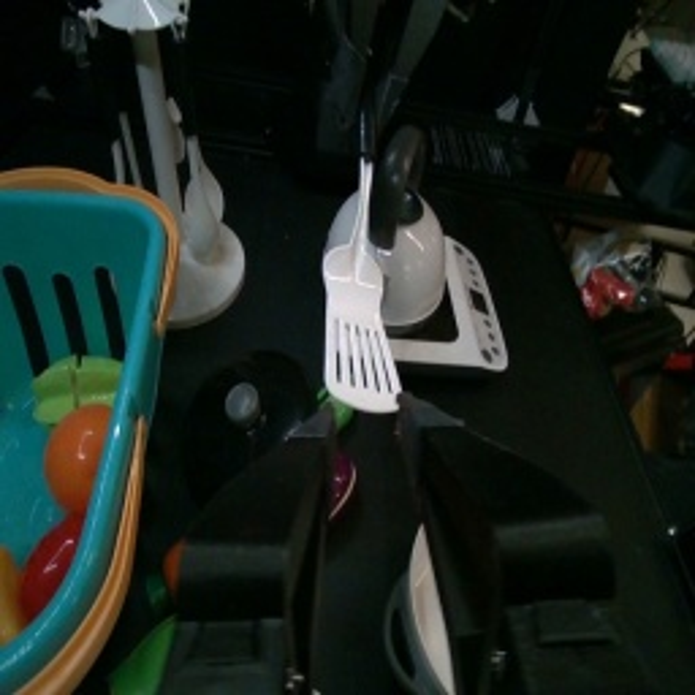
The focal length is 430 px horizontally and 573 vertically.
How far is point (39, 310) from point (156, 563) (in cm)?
17.1

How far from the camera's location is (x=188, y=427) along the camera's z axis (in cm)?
34.3

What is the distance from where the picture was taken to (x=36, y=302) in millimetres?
320

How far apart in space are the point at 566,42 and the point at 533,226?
12.77 inches

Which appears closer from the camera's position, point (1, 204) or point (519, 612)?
point (519, 612)

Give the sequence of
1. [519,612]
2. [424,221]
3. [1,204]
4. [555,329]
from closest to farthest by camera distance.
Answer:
[519,612] → [1,204] → [424,221] → [555,329]

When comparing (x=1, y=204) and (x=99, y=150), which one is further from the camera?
(x=99, y=150)

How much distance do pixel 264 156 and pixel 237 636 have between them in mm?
589

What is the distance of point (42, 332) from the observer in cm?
33.3

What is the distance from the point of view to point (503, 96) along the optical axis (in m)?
0.752

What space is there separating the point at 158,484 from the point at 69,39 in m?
0.565

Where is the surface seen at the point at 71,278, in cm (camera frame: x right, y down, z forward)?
(-20.7, -4.1, 31.5)

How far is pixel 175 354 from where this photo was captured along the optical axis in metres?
0.399

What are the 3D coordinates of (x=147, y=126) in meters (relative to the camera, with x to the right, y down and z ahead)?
(-0.168, -0.142, 0.353)

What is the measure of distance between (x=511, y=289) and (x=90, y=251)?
435 mm

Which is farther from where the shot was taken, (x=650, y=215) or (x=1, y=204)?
(x=650, y=215)

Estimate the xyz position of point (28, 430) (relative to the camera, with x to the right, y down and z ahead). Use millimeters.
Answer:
(-250, 46, 328)

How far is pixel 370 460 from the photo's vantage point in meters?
0.367

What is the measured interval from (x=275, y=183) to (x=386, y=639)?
1.440 feet

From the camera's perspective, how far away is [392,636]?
0.945 feet

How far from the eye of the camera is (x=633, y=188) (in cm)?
66.9

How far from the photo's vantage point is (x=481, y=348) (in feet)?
1.334

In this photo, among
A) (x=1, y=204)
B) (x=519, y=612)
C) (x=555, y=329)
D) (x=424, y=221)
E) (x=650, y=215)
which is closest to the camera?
(x=519, y=612)
